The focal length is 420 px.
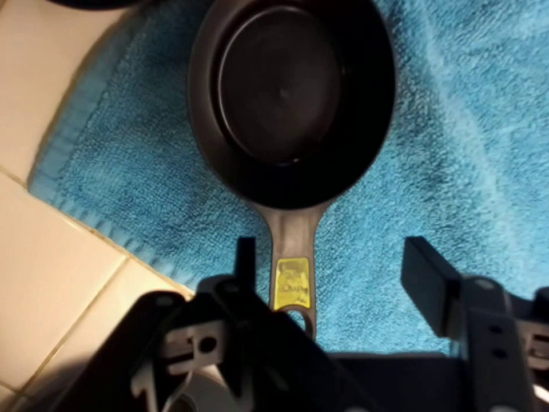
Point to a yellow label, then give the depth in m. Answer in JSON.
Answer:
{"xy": [292, 283], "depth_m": 0.178}

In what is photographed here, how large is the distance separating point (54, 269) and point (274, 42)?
0.162m

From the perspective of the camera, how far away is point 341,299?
230 mm

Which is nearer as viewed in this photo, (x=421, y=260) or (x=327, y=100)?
(x=421, y=260)

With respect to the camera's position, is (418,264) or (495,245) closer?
(418,264)

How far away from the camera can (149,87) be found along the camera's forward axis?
18.9 cm

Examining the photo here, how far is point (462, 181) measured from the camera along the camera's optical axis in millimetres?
206

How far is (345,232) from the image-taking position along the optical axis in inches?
8.57

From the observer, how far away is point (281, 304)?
175 mm

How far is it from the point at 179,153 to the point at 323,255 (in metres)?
0.091

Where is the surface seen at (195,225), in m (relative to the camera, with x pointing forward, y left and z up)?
(0.208, 0.039, -0.010)

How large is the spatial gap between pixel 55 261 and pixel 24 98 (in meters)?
0.084

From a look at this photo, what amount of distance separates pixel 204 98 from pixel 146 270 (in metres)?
0.100

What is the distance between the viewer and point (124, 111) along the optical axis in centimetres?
19.2

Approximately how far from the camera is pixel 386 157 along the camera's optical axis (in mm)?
210

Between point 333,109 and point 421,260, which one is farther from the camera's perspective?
point 333,109

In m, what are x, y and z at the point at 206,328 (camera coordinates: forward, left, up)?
(0.115, 0.019, -0.034)

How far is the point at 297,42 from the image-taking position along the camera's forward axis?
18.8cm
